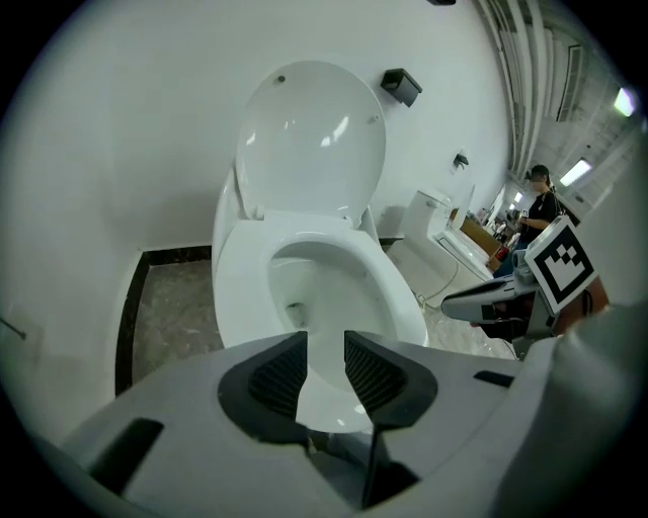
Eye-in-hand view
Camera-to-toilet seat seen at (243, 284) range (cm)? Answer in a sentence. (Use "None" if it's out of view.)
The range from the camera to the toilet seat seen at (243, 284) is 20.2 centimetres.
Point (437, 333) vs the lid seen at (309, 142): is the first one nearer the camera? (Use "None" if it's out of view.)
no
